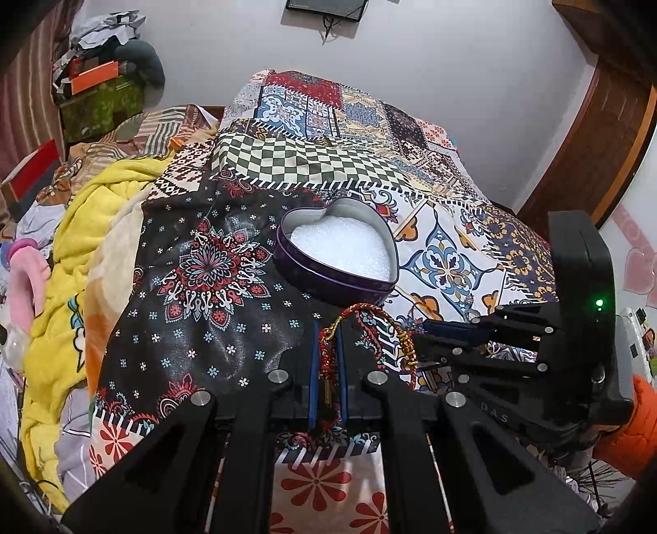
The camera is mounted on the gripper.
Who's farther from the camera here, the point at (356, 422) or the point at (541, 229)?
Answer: The point at (541, 229).
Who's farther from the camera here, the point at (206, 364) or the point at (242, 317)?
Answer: The point at (242, 317).
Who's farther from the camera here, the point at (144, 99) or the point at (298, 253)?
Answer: The point at (144, 99).
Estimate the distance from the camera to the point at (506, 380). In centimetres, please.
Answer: 10.3 centimetres.
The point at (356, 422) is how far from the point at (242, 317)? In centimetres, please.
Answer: 11.5 centimetres.
